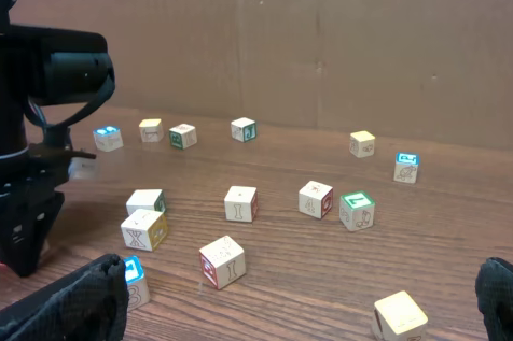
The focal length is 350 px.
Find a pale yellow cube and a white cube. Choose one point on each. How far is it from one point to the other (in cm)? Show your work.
Pale yellow cube: pixel (398, 321), depth ≈ 25.2 cm
White cube: pixel (223, 264), depth ≈ 30.7 cm
Difference in the image plane ≈ 14.2 cm
Depth difference = 30.7 − 25.2 = 5.5 cm
Straight-line distance = √(difference in the image plane² + depth difference²) = √(14.2² + 5.5²) = 15.2 cm
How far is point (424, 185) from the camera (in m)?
0.47
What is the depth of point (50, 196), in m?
0.31
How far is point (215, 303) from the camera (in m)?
0.30
